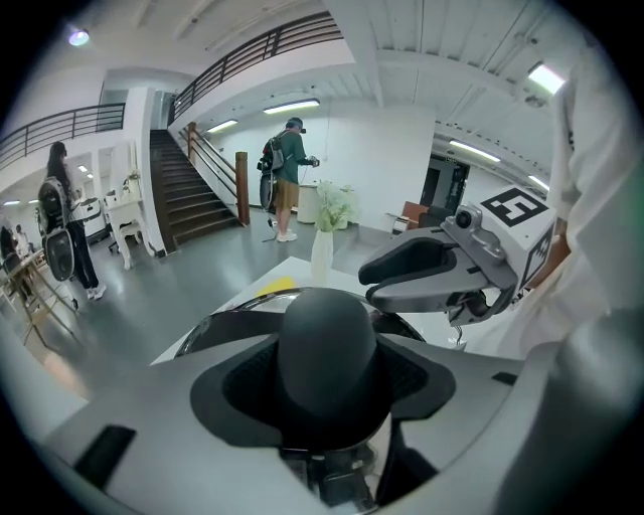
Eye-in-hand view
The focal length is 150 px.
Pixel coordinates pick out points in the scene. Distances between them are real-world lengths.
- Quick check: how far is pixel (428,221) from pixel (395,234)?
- About 71.5 cm
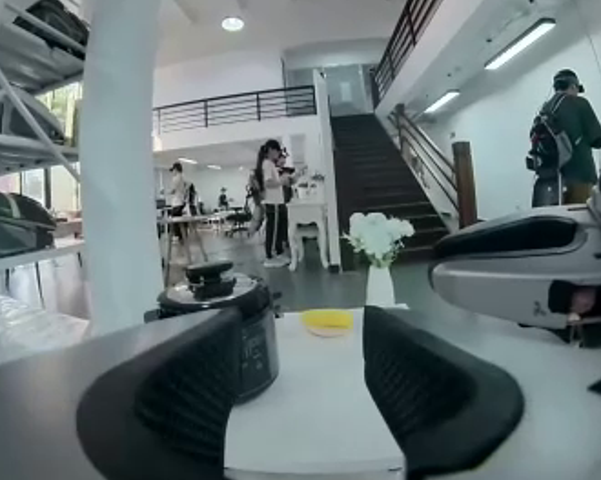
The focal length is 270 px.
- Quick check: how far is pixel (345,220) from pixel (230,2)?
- About 659.5 cm
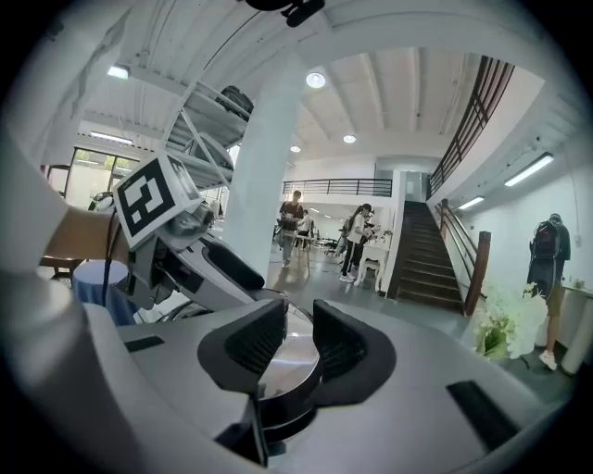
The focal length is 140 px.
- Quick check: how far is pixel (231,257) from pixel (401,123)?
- About 766.8 cm
